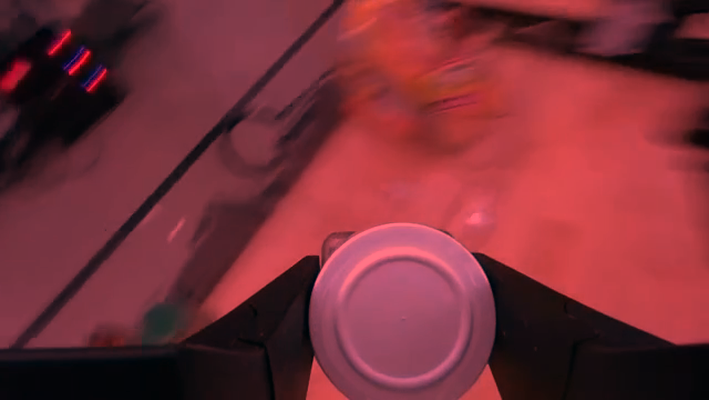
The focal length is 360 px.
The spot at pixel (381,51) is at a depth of 0.4 m.
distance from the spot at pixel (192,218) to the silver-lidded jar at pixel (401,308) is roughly 1.6 m
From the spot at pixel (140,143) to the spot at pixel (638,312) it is 2.1 m.
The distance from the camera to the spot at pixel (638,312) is 0.4 m.
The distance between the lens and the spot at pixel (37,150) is 1.9 m.
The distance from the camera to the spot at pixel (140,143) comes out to 1.8 m.
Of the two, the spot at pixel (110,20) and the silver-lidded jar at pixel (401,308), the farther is the spot at pixel (110,20).
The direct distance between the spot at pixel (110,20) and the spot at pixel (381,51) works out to 2.7 m.
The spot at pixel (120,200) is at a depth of 1.6 m.
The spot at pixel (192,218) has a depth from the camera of 1.5 m.
